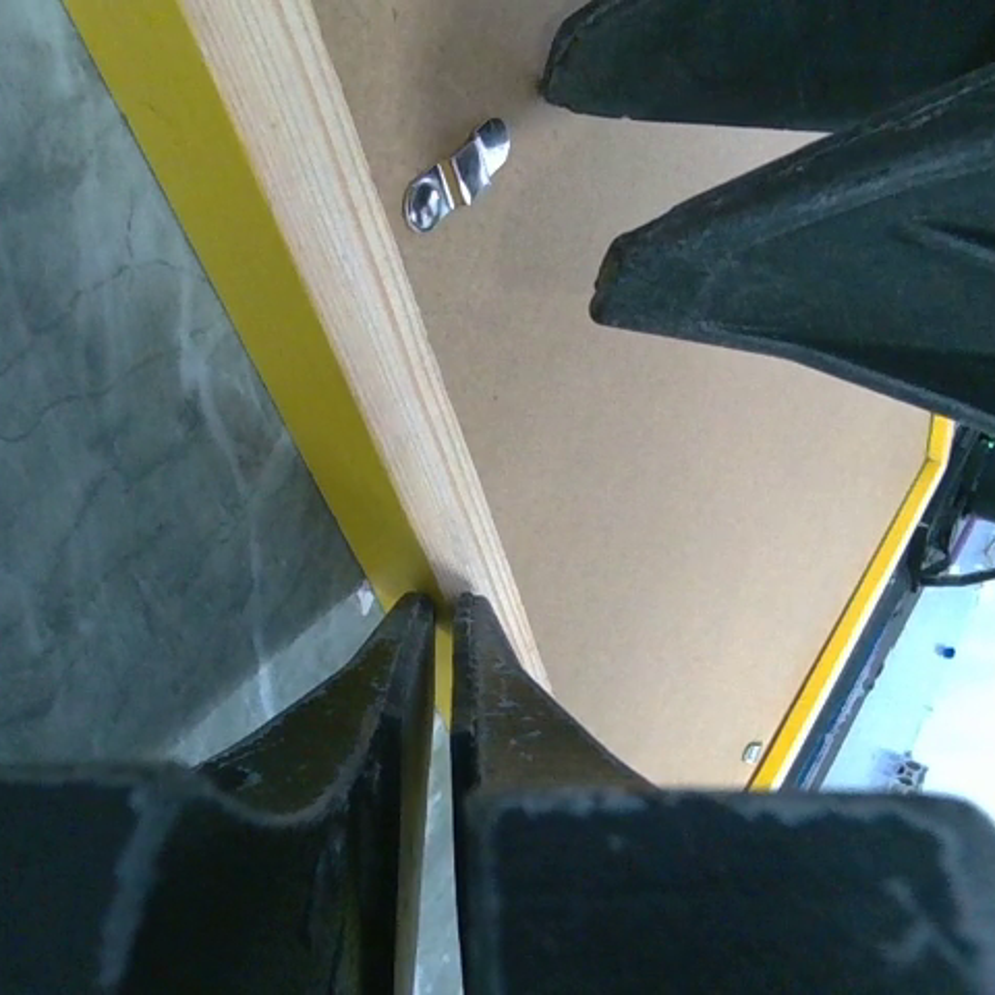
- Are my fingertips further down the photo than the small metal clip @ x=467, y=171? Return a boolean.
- true
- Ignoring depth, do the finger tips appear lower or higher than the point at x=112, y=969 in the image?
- higher
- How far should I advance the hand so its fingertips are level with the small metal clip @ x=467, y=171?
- 1.9 inches
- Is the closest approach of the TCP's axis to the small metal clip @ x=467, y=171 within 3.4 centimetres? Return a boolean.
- false
